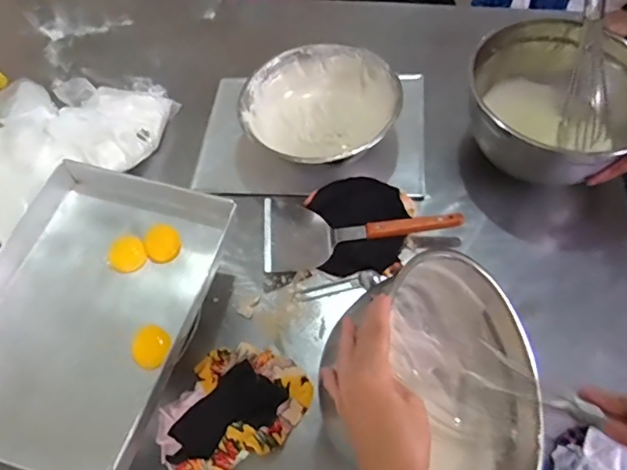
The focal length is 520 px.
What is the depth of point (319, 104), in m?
0.739
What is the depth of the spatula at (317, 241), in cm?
71.5
